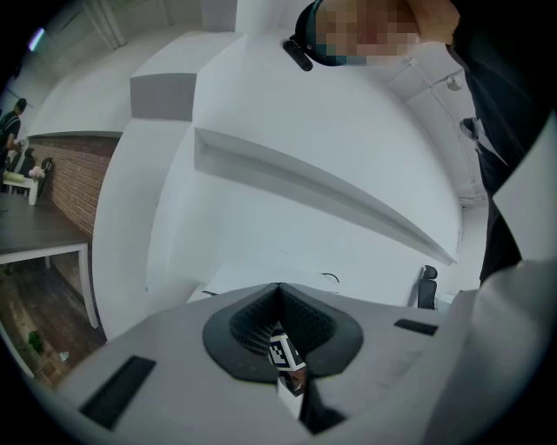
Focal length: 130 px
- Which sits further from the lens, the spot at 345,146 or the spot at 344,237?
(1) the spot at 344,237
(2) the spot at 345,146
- (1)
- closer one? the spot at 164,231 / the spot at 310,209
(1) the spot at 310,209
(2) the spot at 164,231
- (2)
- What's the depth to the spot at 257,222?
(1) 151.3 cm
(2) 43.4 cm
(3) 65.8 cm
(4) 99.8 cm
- (3)
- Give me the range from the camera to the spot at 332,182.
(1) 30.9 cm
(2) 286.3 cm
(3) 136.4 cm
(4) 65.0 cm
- (4)
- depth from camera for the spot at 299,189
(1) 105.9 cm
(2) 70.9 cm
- (2)
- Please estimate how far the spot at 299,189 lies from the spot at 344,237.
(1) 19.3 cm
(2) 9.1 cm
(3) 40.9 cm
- (3)
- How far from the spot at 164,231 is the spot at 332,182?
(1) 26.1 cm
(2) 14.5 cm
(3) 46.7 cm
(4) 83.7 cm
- (4)
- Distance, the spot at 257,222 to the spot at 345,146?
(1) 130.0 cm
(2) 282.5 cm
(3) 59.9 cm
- (3)
